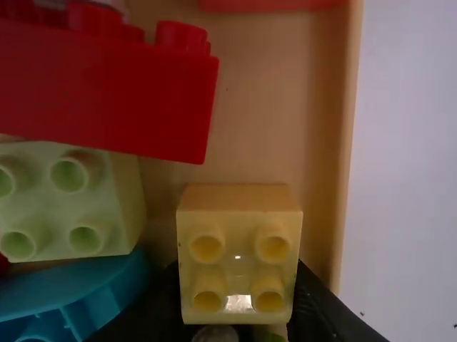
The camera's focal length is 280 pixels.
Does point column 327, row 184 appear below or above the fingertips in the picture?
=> Above.
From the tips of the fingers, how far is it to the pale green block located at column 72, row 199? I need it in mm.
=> 56
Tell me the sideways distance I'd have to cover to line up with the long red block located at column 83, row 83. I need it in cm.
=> left by 2.7
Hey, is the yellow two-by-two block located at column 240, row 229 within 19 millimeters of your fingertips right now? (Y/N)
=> N.
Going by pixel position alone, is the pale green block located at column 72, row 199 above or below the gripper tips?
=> Above.
